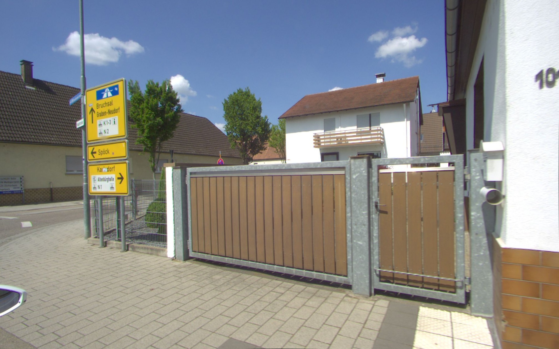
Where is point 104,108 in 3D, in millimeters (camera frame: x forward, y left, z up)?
(5880, 3609, 1417)

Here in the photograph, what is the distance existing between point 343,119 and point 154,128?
14.8m

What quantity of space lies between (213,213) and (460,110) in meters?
6.37

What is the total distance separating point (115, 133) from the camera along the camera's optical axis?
224 inches

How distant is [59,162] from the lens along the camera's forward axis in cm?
1996

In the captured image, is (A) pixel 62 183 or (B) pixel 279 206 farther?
(A) pixel 62 183

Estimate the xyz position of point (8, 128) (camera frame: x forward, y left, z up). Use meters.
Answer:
(17.91, 17.02, 3.10)

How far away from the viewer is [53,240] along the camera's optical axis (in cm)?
679

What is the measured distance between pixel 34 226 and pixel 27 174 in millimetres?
12428

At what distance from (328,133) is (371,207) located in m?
20.6

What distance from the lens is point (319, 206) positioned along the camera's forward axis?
148 inches

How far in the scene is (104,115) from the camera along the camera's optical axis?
588 cm

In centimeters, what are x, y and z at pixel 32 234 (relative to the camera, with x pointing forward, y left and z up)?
(773, 669, -142)

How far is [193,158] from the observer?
3081cm

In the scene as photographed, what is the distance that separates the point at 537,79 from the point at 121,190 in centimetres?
619

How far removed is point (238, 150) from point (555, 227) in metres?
37.3

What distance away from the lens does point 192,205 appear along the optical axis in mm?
4992

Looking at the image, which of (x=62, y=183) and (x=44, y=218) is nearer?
(x=44, y=218)

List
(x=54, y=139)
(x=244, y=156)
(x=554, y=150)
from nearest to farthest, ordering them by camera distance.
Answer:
(x=554, y=150), (x=54, y=139), (x=244, y=156)

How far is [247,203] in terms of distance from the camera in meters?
4.35

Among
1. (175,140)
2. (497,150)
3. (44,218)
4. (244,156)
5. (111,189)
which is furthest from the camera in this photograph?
(244,156)

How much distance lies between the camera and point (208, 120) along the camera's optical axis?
124 feet
